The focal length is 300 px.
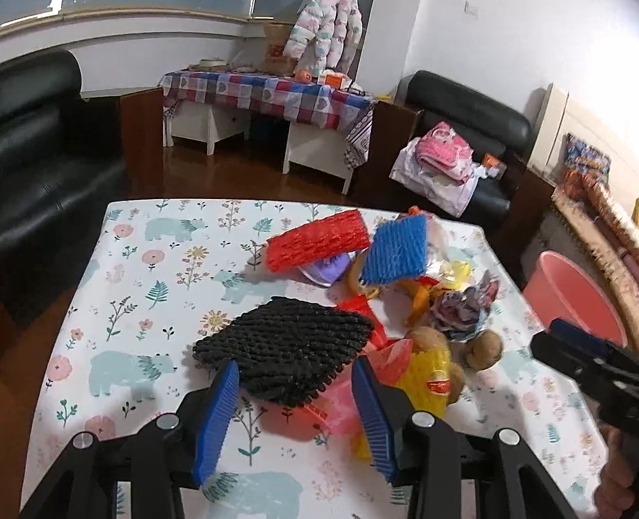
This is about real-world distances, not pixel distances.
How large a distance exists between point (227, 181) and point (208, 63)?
0.947 m

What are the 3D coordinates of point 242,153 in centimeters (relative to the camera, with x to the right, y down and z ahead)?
(-48.8, -69.9, 181.4)

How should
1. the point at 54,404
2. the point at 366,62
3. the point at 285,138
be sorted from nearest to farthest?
the point at 54,404, the point at 366,62, the point at 285,138

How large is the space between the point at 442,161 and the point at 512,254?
0.591 metres

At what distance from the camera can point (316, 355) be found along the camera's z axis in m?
0.159

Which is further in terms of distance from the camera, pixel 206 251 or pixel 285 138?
pixel 285 138

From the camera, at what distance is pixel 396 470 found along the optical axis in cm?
5.9

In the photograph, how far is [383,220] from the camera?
0.382m

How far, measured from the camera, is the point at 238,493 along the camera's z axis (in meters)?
0.125

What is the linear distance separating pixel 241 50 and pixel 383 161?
1.652 metres

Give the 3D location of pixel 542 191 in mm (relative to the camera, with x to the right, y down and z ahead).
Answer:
(1024, -339, 1071)

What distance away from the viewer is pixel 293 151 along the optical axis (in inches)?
61.67

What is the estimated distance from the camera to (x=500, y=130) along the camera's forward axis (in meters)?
1.430

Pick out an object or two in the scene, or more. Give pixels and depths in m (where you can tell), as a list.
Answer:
- black foam net (285, 344)
- red net (319, 244)
- floral-cloth table (144, 261): 0.249 m
- blue net (396, 249)
- checked side table (270, 92): 1.345 m
- black armchair (18, 169)

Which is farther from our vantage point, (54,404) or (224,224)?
(224,224)

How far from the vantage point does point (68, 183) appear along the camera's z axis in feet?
2.052

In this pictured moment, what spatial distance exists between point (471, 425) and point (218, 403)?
8.11 inches

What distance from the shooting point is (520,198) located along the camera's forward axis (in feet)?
3.721
